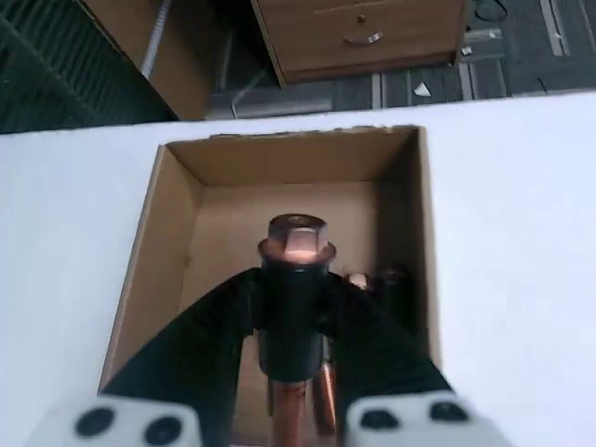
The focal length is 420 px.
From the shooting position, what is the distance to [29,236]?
0.314 m

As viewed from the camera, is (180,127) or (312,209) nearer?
(312,209)

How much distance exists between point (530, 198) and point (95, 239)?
0.937ft

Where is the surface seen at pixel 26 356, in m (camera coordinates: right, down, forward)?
(-0.181, 0.086, 0.271)

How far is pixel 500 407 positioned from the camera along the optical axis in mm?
203

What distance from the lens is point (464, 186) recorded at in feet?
0.838

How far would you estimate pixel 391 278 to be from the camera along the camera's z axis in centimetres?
21.9

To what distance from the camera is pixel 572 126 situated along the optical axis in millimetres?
255

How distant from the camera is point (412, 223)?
235 millimetres

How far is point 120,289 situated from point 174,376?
21.3 centimetres

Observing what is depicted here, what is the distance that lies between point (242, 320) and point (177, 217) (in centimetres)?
15.5

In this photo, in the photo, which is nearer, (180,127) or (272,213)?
(272,213)

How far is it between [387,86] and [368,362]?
1.112 m

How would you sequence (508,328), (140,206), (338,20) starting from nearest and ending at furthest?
(508,328) → (140,206) → (338,20)

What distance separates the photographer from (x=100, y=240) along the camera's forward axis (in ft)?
0.978

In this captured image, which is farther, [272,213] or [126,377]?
[272,213]

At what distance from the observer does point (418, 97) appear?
107.7 cm

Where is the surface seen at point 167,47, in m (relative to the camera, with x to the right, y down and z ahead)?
(-0.349, -0.443, 1.057)

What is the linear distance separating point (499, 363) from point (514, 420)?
0.026 m

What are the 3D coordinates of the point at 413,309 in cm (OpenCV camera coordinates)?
(5.5, 4.4, 21.5)

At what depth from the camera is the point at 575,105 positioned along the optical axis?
26.0cm

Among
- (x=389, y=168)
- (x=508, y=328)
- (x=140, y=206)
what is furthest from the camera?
(x=140, y=206)

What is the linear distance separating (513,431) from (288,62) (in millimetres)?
1073
